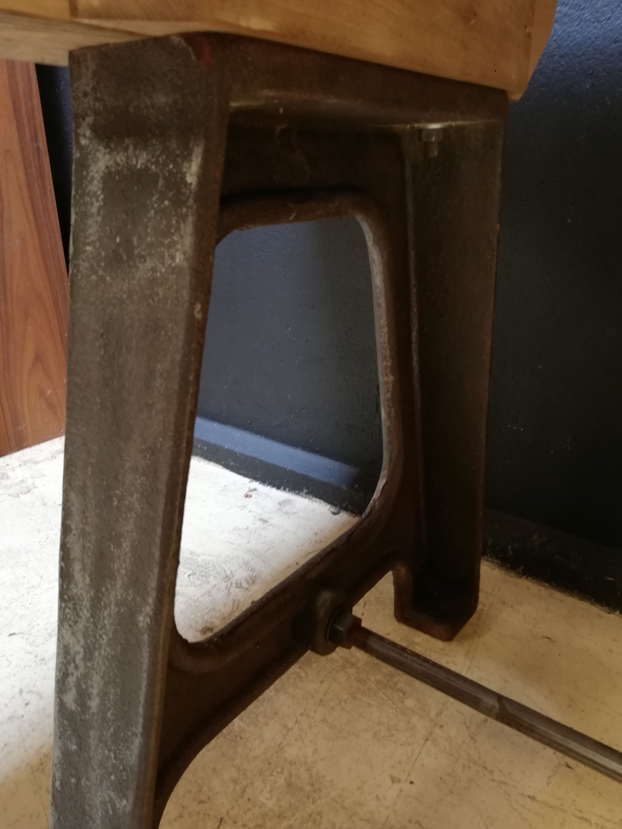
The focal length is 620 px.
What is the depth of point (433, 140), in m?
0.518
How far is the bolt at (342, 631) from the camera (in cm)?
62.9
